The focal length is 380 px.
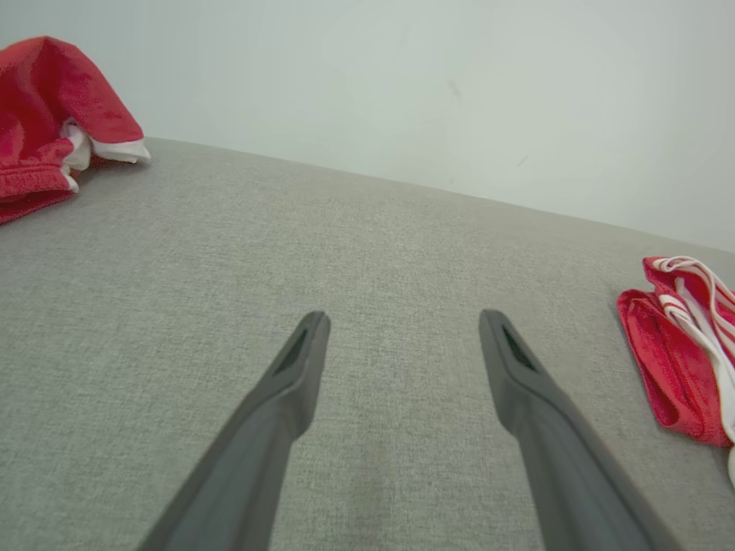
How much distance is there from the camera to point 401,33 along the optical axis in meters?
0.559

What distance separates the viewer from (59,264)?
0.218 metres

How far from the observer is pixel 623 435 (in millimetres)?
184

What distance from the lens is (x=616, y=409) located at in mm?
197

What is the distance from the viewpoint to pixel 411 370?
0.644ft

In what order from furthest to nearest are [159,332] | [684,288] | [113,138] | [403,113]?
[403,113] → [113,138] → [684,288] → [159,332]

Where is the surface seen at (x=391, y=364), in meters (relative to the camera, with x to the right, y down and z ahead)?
(0.013, 0.046, 0.197)

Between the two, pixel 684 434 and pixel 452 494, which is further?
pixel 684 434

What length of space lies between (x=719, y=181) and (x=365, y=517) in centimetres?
95.2

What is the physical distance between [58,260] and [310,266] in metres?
0.142

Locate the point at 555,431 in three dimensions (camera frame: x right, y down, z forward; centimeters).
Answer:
(3.2, 2.7, 6.3)

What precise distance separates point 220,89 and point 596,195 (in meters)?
0.719

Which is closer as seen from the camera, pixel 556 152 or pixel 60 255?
pixel 60 255

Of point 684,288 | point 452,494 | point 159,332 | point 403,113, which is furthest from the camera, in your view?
point 403,113

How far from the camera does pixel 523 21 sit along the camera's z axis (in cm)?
54.5

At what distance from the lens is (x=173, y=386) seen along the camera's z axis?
170 millimetres

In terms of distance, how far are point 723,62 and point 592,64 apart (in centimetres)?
24.3

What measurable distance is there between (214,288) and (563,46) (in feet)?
2.127

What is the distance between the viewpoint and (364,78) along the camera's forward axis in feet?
1.958

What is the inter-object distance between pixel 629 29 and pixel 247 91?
62.3 cm

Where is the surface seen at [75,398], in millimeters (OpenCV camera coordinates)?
(-120, 51, 160)

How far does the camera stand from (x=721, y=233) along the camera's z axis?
77.0cm
